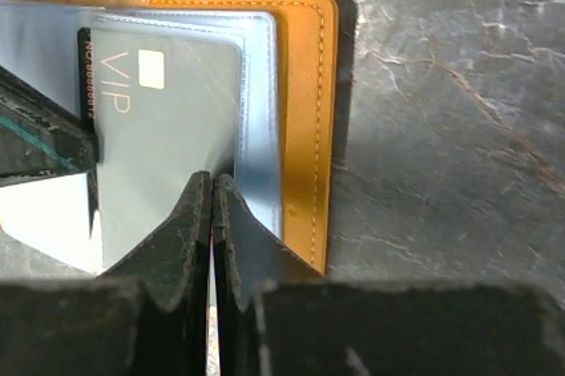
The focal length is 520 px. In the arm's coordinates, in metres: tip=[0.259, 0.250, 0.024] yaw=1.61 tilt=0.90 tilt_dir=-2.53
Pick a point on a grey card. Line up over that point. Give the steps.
Grey card: pixel (165, 89)
Spot straight below the gripper: (236, 175)
Offset right in the image ≈ -0.017 m
Offset up in the image ≈ 0.027 m
Image right, in the arm's axes = (cos(yaw), sin(yaw)) = (cos(1.61), sin(1.61)) = (-0.039, 0.999)
Image up, in the arm's axes = (-sin(yaw), cos(yaw)) = (-0.999, -0.039)
Move = offset right × image right + offset up × image up = -0.017 × (-0.039, 0.999) + 0.027 × (-0.999, -0.039) = (-0.026, -0.018) m
New position = tip + move = (0.259, 0.250) + (-0.026, -0.018) = (0.233, 0.232) m
Length of the move = √((-0.026)² + (-0.018)²) = 0.032 m
Lined up already (within 0.02 m)? 0.032 ≥ 0.02, so no
